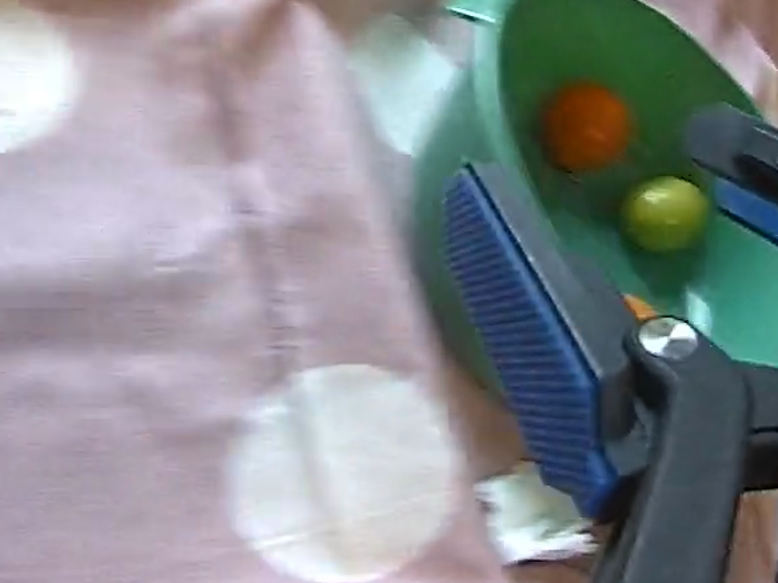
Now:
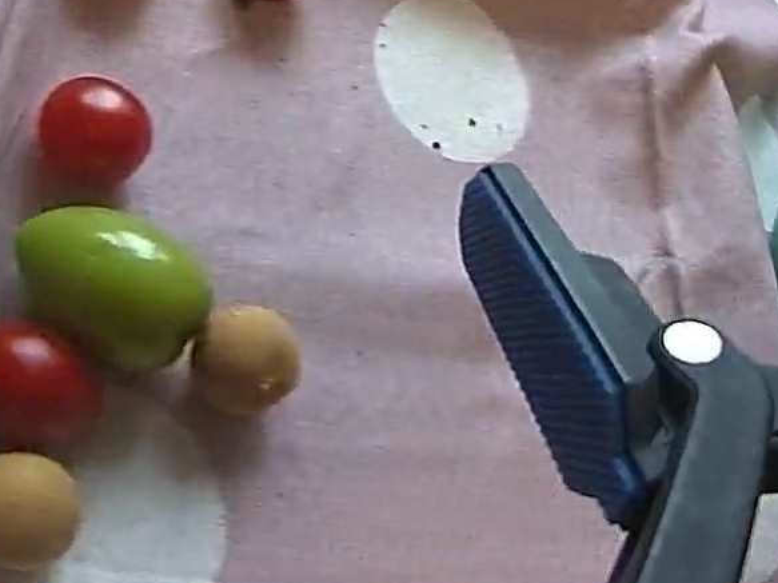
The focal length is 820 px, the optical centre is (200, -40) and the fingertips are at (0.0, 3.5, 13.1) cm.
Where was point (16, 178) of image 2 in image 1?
out of view
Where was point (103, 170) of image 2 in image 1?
out of view
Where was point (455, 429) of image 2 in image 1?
out of view
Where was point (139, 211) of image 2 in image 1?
out of view
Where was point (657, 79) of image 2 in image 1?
[220, 28]
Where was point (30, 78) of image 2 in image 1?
out of view
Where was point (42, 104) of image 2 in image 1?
out of view
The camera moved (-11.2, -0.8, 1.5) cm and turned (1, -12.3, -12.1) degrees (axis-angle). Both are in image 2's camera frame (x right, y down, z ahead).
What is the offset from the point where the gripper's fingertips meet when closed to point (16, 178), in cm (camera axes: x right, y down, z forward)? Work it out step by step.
Same point in image 1: out of view, so can't triangulate
Depth by eye: about 19.0 cm
Right of the camera: about -4.5 cm
Down from the camera: about 5.3 cm
Offset = (right, down, depth) - fingertips = (-4.5, 5.3, 19.0) - (0.0, 3.5, 13.1) = (-4.5, 1.8, 5.9) cm
Would closing now pinch that exact spot? no
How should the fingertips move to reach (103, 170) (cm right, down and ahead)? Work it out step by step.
Same point in image 1: out of view, so can't triangulate
Depth by eye: about 19.2 cm
Right of the camera = (x - centre x) * depth / focal length = (103 - 200) * 19.2 / 820 = -2.3 cm
Down from the camera = (y - centre y) * depth / focal length = (170 - (-40)) * 19.2 / 820 = 4.9 cm
Offset = (right, down, depth) - fingertips = (-2.3, 4.9, 19.2) - (0.0, 3.5, 13.1) = (-2.3, 1.4, 6.1) cm
Would closing now pinch that exact spot? no
